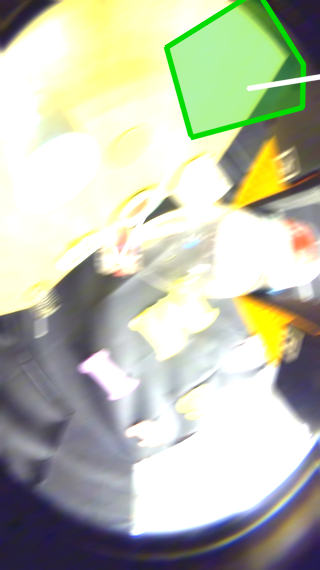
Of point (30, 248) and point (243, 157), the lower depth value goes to point (30, 248).
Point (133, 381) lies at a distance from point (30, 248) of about 81.0 centimeters.
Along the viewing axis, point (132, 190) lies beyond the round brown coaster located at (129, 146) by 21.9 centimeters.
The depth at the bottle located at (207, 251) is 9.7 centimeters.
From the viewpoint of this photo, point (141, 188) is 52.8 centimeters away.
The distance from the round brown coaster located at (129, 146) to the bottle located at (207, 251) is 29.8 centimeters.
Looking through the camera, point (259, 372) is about 105.8 centimeters away.
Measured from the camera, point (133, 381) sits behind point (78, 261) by 25.3 centimeters.
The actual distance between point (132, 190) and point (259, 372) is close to 137.7 centimeters.
